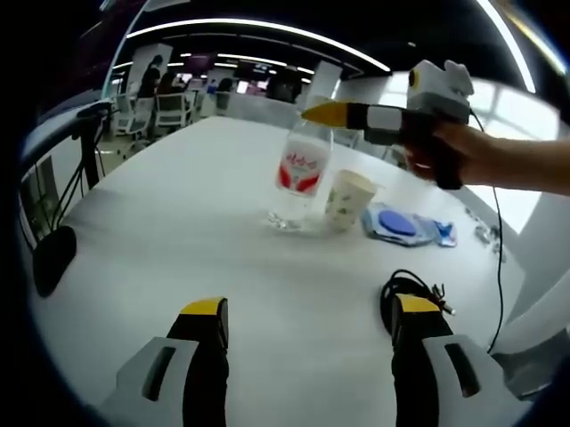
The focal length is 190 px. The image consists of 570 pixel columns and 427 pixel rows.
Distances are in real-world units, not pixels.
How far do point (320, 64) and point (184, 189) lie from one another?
19.487 feet

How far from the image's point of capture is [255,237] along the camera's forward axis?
0.23m

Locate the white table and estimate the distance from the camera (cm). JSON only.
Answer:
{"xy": [205, 222], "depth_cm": 21.8}

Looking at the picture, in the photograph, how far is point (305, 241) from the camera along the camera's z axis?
25.1 centimetres

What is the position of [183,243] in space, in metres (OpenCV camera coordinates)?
(-0.135, 0.027, 0.180)

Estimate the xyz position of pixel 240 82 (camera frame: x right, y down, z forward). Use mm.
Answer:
(-1094, -2381, 2504)

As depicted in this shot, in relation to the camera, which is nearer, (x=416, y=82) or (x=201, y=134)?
(x=416, y=82)

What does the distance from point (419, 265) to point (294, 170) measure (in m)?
0.27

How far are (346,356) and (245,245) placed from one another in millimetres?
161

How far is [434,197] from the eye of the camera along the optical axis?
90.0 cm

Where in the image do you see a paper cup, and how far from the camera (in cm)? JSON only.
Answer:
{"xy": [347, 198], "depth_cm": 26.3}

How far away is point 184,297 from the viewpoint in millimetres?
133

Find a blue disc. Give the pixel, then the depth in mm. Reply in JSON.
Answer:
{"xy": [396, 222], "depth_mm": 371}

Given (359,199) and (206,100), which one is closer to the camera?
(359,199)

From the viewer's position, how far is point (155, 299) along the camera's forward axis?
11.7 centimetres

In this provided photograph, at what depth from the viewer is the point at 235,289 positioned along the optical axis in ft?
0.53

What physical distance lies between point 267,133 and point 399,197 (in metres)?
0.58

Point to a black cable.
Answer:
(411, 282)

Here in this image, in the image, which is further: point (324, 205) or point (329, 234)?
point (324, 205)

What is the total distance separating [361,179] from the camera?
29.8cm

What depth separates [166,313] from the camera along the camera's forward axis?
11.3 cm
